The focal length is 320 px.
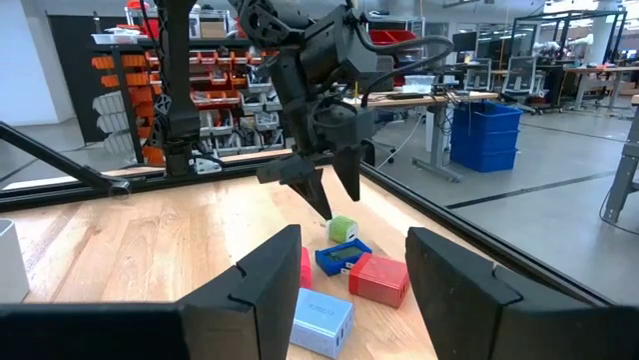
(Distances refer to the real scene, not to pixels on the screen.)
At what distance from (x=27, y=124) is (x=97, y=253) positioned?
5.369 m

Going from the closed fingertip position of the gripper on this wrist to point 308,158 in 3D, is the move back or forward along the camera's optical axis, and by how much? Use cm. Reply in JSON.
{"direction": "forward", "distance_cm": 27.0}

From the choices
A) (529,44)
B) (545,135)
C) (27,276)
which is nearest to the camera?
(27,276)

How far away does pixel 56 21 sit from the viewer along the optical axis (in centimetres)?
314.2

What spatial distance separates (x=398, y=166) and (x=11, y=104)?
195.41 inches

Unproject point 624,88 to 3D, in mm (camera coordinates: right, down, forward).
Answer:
(4558, -1375, 4809)

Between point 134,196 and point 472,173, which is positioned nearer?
point 134,196

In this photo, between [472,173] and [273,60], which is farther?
[472,173]

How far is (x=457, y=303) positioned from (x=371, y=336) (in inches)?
9.74

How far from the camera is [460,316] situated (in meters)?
0.071

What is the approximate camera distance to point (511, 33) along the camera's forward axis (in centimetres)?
458.1

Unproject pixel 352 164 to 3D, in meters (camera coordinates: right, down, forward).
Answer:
(0.043, -0.021, 0.444)

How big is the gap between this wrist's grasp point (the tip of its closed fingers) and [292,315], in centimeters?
3.3

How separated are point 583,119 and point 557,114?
0.435m

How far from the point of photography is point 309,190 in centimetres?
40.8

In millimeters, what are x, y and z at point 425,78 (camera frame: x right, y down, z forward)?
(915, -892, 2826)

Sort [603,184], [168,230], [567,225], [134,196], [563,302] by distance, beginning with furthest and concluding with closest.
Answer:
[603,184] → [567,225] → [134,196] → [168,230] → [563,302]

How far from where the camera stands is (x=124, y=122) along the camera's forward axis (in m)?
2.403

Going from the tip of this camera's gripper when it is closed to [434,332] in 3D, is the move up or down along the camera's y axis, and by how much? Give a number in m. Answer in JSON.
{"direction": "down", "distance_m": 0.022}

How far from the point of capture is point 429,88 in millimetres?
2731

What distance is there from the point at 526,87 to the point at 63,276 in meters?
5.242

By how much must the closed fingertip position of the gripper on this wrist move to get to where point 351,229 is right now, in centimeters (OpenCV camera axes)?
(3.0, 4.8, 32.4)

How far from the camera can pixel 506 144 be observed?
287.6 cm

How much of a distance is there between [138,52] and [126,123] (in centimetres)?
53.8

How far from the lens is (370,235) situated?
0.456 metres

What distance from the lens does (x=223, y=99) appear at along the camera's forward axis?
6.988 ft
